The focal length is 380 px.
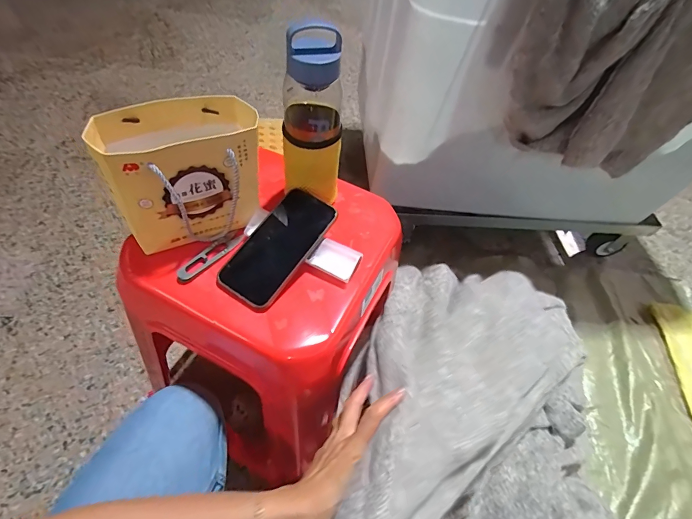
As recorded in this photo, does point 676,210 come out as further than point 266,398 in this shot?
Yes

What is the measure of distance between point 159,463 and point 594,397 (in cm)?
96.3

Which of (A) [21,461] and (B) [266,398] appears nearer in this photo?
(B) [266,398]

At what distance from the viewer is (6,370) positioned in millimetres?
798

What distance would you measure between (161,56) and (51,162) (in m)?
0.695

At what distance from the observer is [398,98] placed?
2.538ft

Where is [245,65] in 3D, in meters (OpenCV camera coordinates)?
(-0.414, -0.801, 1.581)

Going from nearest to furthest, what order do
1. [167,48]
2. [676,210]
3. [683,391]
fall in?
1. [683,391]
2. [676,210]
3. [167,48]

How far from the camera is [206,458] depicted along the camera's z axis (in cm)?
46.8

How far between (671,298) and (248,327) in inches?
49.63

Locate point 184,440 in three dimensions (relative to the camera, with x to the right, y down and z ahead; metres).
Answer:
(-0.192, 0.214, 0.453)

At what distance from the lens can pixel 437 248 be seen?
1166 millimetres

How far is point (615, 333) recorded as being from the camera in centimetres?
103.2

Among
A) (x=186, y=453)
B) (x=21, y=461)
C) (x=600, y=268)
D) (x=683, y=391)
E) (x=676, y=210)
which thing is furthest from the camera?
(x=676, y=210)

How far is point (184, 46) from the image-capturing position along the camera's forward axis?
173.7 centimetres

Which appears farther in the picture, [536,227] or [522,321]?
[536,227]

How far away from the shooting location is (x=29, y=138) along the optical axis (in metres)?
1.181

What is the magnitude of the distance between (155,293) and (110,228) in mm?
747

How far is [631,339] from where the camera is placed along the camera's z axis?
3.351 feet

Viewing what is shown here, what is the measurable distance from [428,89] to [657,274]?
988 mm

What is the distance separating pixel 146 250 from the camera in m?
0.460

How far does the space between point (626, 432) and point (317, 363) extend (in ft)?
2.794

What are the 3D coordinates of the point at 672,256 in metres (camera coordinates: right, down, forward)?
(1.056, -0.011, 1.236)
